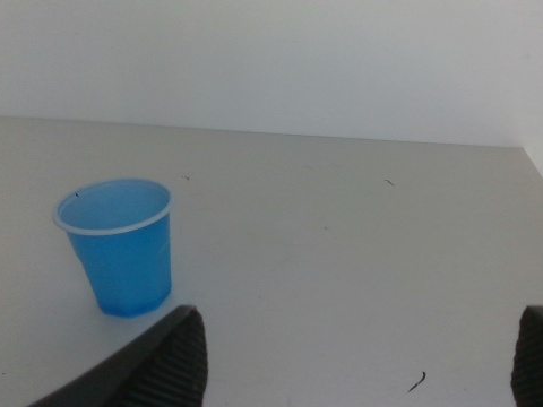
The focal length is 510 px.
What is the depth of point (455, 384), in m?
0.314
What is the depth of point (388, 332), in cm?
35.0
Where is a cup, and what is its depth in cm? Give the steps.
Location: (112, 215)
Edges: (113, 180), (113, 314)
Span in the image = 314 − 180 = 134 px
Real span ≈ 9.3 cm
Distance = focal length × real span / span in the image = 510 × 9.3 / 134 = 35.4 cm
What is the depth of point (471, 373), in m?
0.322
